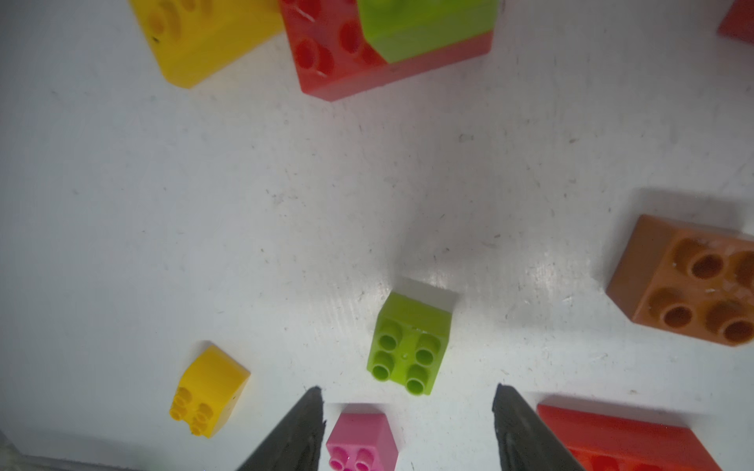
> A caption banner slides in from one edge of the photo. From which edge, bottom or top, must it come to cover the lime green brick at column 412, row 331 before the pink brick at column 362, row 448?
(A) bottom (B) top
B
> If y grows downward from the top of the photo, does the pink brick at column 362, row 448 have a smaller y than the lime green brick at column 412, row 331?
(A) yes (B) no
B
